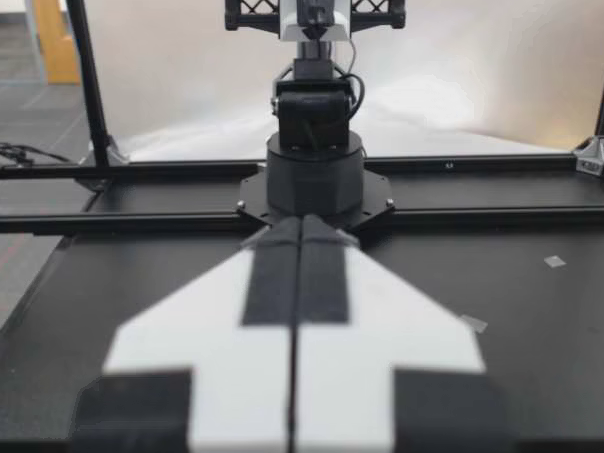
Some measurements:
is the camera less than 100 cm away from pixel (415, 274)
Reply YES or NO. YES
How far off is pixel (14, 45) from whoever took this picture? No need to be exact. It's roughly 364 cm from the lens.
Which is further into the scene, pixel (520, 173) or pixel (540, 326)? I think pixel (520, 173).
